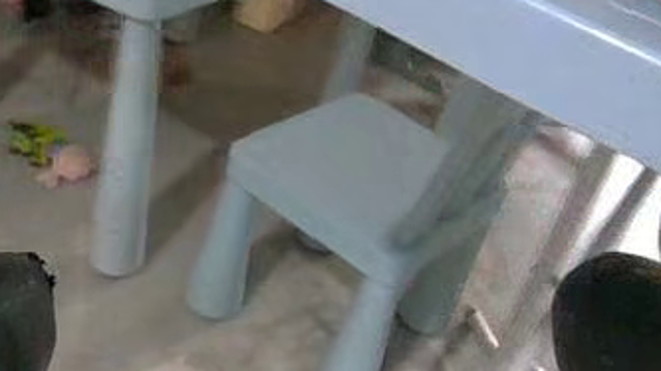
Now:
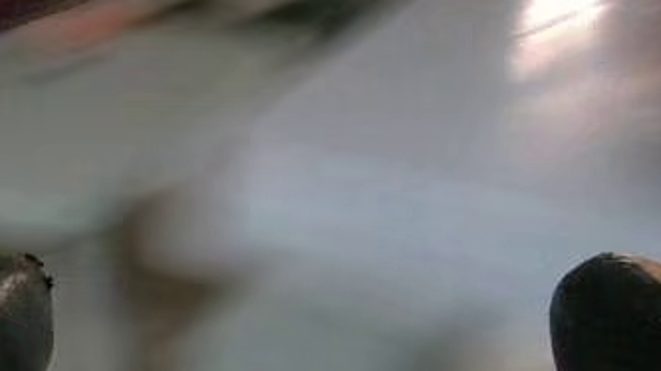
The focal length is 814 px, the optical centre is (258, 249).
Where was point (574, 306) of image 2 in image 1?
on the gripper
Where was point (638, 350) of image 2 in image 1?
on the gripper
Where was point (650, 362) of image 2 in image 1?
on the gripper
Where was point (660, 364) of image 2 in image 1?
on the gripper
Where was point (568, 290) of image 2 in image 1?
on the gripper
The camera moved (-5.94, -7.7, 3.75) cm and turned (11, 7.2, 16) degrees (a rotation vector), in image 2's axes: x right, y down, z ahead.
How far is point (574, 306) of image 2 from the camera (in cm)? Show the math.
Same point in image 1: it moves with the camera, so can't triangulate
Estimated depth ~ 9.8 cm
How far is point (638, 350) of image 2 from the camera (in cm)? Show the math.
Same point in image 1: it moves with the camera, so can't triangulate
Estimated depth ~ 8.4 cm
